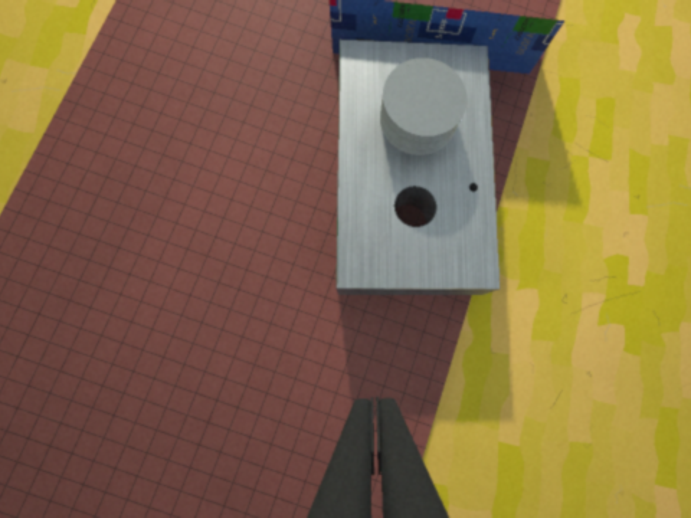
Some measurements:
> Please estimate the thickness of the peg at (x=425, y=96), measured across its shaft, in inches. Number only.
1.6
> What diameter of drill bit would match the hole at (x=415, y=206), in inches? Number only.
0.8
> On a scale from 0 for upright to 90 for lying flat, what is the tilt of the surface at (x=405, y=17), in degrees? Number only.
0
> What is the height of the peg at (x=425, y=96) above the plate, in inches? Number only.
0.8
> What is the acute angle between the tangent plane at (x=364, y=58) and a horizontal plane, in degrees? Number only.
0
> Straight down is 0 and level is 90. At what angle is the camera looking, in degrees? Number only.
10
